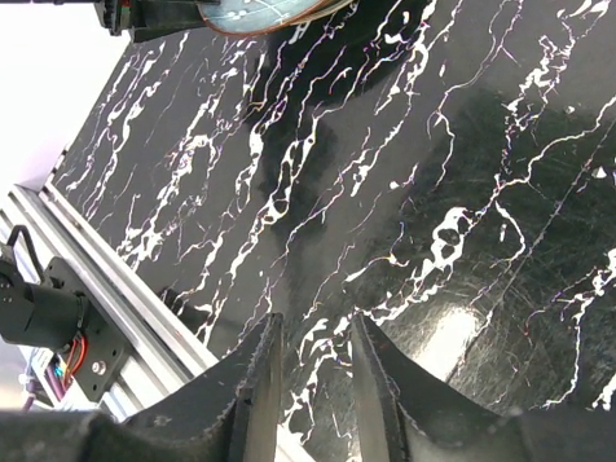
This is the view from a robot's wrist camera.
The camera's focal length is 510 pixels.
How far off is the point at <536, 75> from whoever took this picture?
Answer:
34.2 cm
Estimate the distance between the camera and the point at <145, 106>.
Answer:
61.0 cm
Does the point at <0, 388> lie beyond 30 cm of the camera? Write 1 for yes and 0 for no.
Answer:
1
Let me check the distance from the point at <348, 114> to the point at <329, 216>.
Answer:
9.0 cm
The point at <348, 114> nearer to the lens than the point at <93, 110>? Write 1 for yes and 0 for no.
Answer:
1
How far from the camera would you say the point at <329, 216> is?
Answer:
40.4 cm
